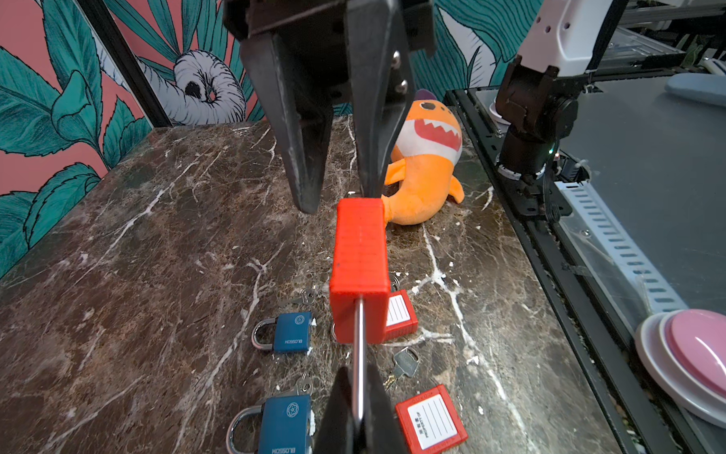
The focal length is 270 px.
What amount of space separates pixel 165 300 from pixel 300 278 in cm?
16.5

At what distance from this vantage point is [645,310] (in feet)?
0.923

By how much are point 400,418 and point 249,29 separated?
26.2 centimetres

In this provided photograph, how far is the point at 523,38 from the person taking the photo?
59.7 centimetres

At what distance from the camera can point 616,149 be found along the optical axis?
0.460 m

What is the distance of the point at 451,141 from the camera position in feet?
1.253

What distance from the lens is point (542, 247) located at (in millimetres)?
345

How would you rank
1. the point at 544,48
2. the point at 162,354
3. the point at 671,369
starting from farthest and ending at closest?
1. the point at 544,48
2. the point at 162,354
3. the point at 671,369

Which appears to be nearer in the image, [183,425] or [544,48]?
[183,425]

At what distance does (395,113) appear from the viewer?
14.9 cm

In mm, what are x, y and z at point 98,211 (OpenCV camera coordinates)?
(-443, -24, 448)

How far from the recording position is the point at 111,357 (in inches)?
11.33

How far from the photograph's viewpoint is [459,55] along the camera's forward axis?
613 mm

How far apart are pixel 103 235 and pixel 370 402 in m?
0.525

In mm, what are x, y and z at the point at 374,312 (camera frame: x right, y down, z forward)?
(4, 28, 94)

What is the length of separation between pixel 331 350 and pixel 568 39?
0.396 m

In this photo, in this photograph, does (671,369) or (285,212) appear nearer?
(671,369)

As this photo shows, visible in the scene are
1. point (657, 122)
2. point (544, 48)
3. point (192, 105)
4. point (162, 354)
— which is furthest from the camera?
point (192, 105)

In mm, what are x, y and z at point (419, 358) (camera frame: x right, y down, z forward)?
(54, 119, 267)

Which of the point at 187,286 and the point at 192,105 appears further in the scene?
the point at 192,105

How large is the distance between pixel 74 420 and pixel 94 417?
0.75 inches

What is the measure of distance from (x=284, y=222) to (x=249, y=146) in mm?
241

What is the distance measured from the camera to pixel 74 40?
1.674ft
